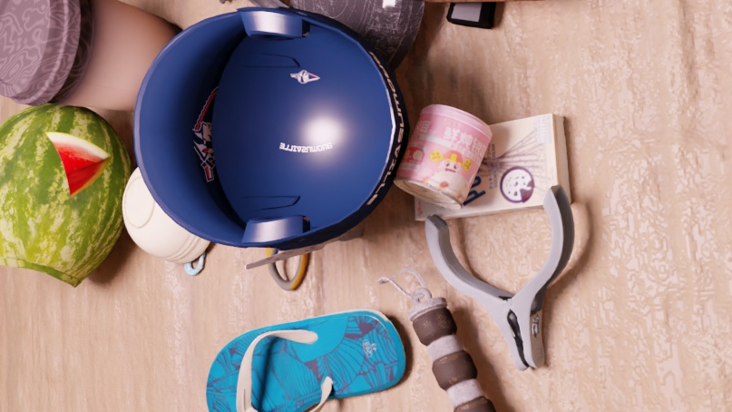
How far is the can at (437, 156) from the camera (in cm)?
74.9
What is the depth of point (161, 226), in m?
1.031
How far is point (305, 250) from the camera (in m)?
0.821
